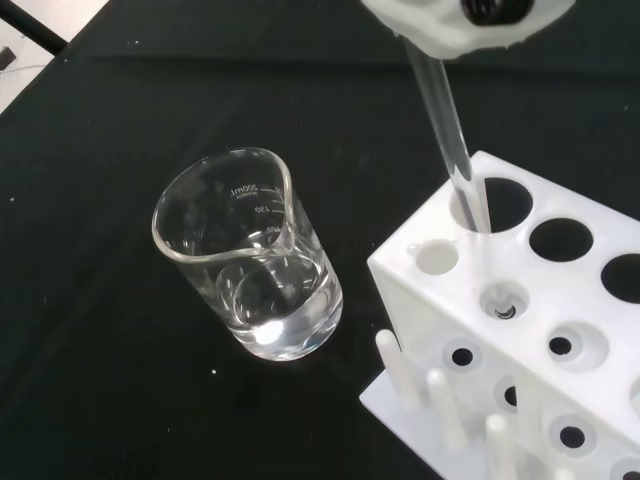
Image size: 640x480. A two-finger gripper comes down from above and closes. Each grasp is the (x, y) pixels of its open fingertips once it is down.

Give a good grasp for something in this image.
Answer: [[165, 290], [322, 191]]

